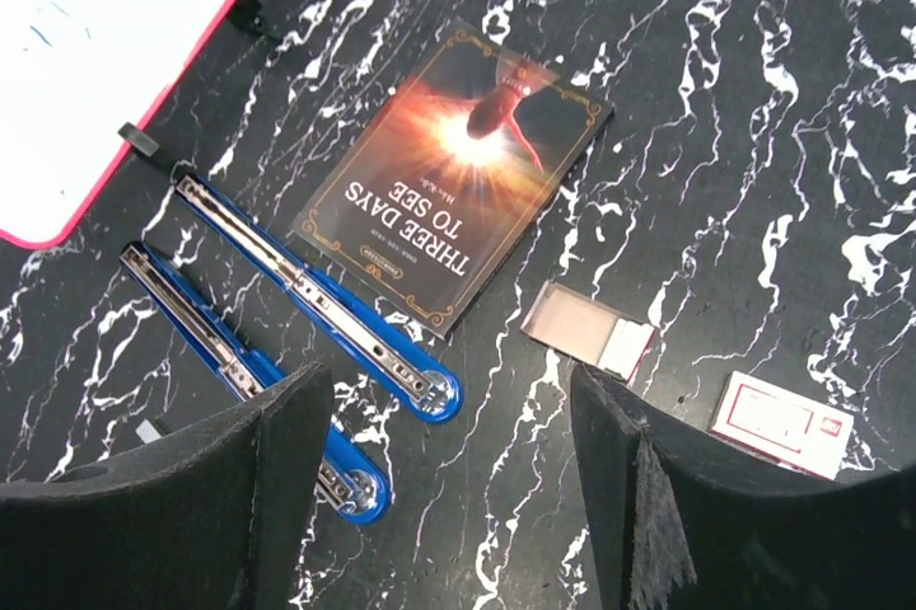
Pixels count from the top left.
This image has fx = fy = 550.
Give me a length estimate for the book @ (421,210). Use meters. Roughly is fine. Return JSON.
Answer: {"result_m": 0.21}
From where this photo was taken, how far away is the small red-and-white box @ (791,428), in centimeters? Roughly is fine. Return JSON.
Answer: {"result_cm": 32}
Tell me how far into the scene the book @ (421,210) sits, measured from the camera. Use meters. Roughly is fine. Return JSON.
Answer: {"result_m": 0.40}
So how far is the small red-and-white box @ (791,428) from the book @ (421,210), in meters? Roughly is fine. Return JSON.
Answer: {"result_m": 0.28}
